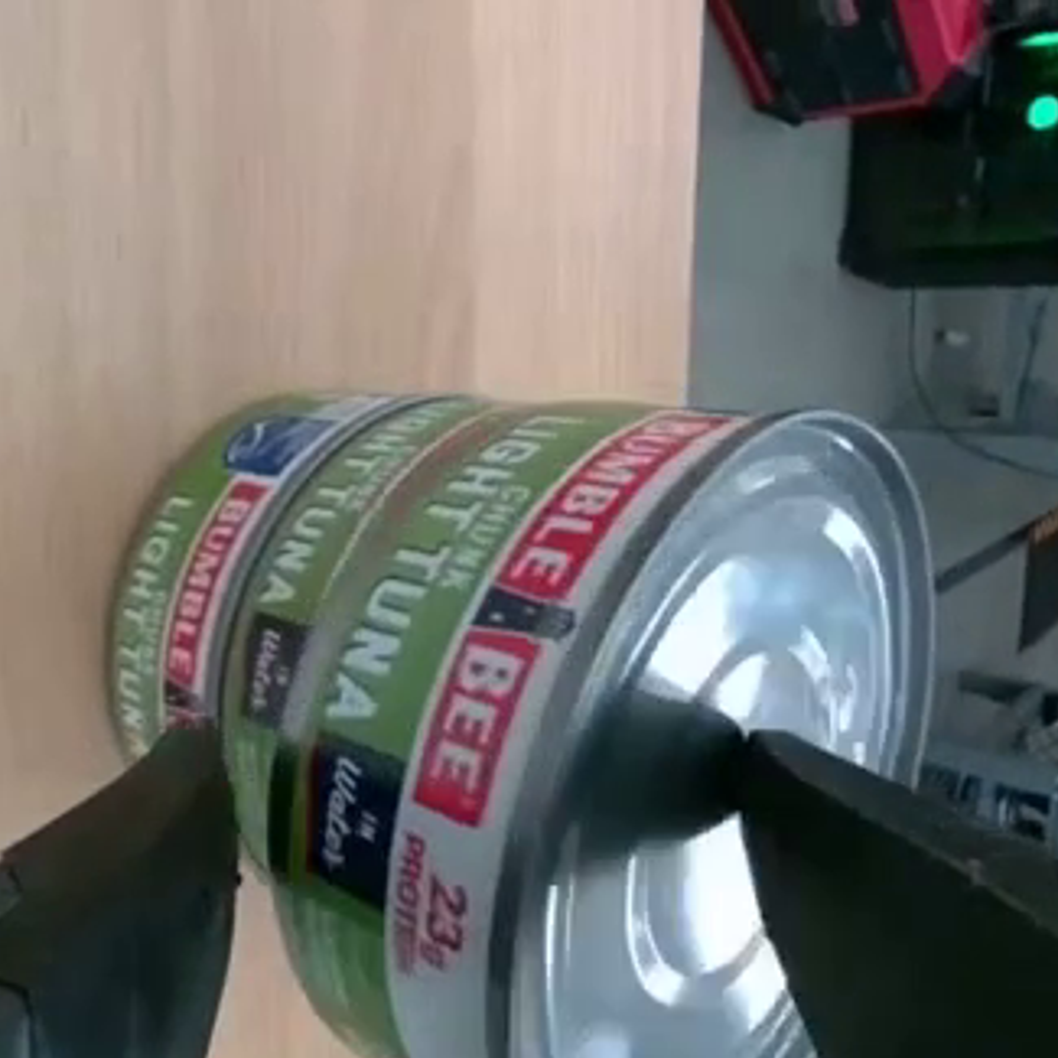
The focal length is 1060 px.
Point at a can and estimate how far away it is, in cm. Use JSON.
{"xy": [597, 555], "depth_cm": 10.1}
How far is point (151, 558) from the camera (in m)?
0.15
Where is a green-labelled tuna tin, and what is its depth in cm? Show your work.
Position in the image: (265, 444)
Opposite edges: (113, 714), (315, 395)
Size in pixels = √((315 - 113)² + (714 - 395)²) = 378 px
Physical size ≈ 5.7 cm
Depth = focal length · physical size / size in pixels = 1060 · 5.7 / 378 = 16.0 cm
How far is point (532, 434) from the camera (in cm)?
12.1
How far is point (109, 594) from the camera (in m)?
0.16
